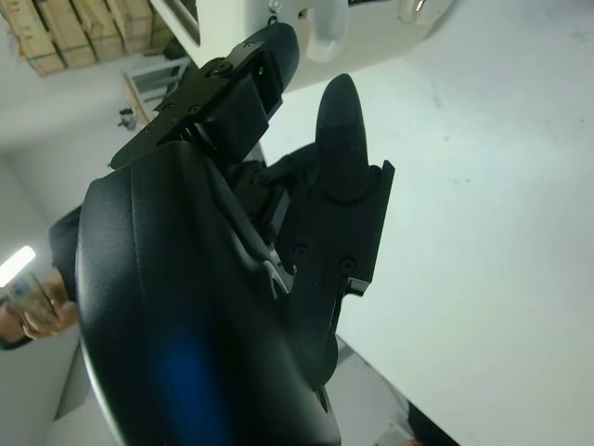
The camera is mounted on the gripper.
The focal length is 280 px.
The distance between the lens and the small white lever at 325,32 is 5.1 in.
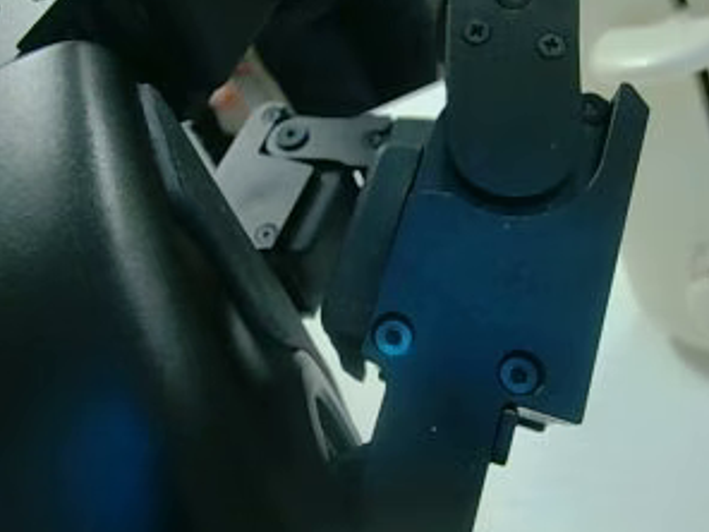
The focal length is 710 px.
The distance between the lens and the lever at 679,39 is 6.1 in.
